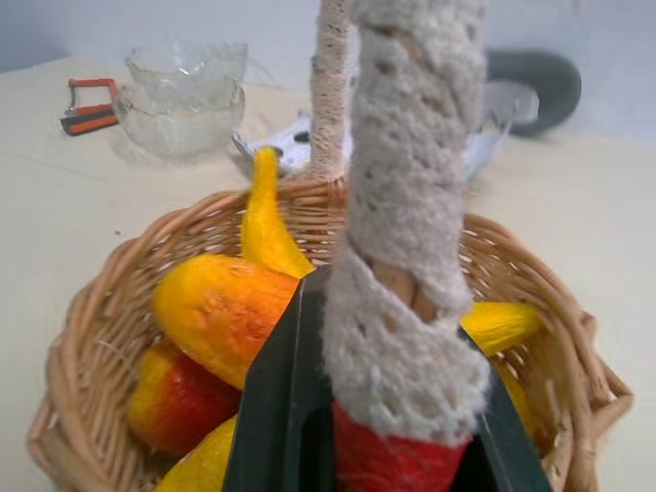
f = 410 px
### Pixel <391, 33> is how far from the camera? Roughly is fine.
6 cm

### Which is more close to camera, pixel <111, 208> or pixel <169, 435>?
pixel <169, 435>

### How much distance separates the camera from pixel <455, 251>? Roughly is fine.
6 cm

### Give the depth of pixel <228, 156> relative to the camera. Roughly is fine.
45 cm

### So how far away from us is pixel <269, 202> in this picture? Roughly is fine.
20 cm

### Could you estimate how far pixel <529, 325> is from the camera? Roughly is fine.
17 cm

